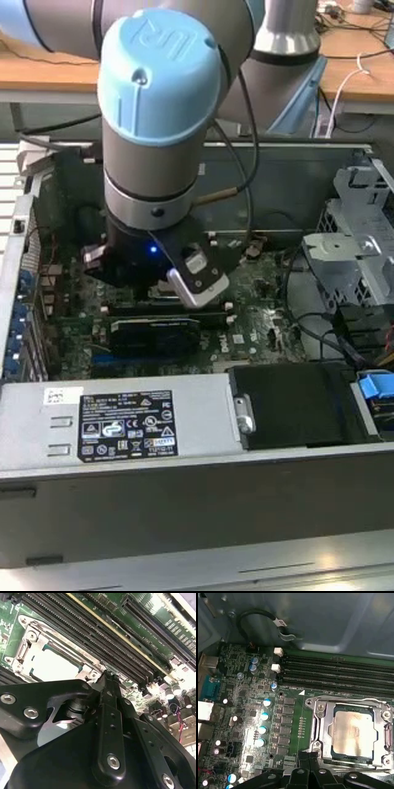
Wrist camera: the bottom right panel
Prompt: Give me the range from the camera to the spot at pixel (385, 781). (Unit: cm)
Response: 17.0 cm.

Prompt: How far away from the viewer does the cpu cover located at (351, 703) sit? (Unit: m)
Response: 0.189 m.

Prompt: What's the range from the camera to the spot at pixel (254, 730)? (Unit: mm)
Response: 185 mm.

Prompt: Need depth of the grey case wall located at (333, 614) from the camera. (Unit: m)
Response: 0.157 m.

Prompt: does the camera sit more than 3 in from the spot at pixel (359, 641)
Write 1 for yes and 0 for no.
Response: 1

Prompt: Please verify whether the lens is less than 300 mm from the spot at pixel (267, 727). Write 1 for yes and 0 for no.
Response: 1

